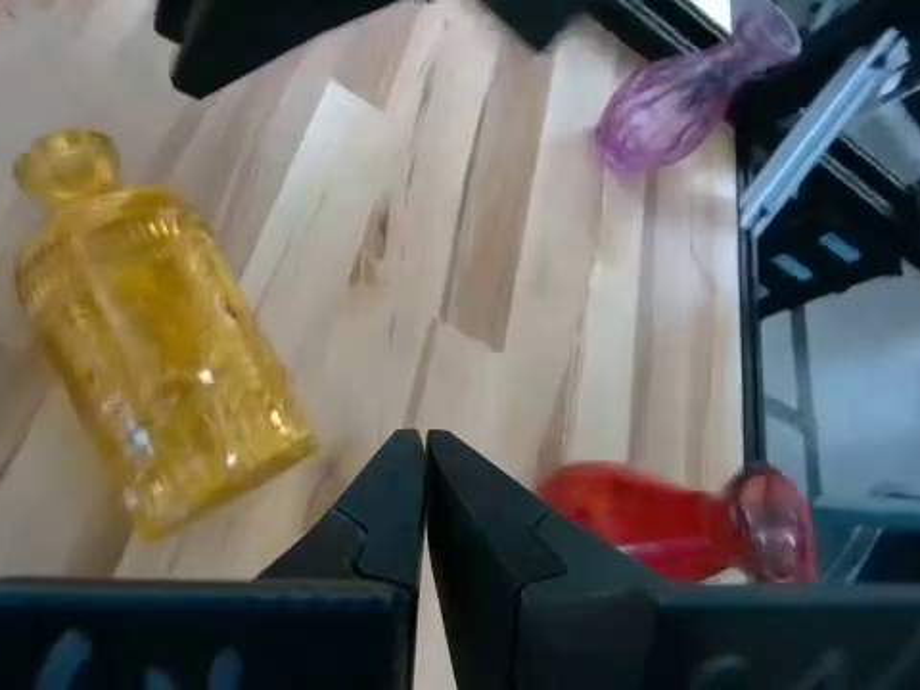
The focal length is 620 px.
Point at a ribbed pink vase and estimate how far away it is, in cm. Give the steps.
Position in the image: (664, 112)
Opposite edges: (667, 58), (722, 117)
Apparent size = √((722 - 667)² + (117 - 58)²) = 81 px
Actual size ≈ 4.8 cm
Distance = focal length · actual size / apparent size = 620 · 4.8 / 81 = 36.7 cm
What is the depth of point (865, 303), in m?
2.546
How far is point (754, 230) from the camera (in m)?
0.470
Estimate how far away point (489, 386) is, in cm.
30.4
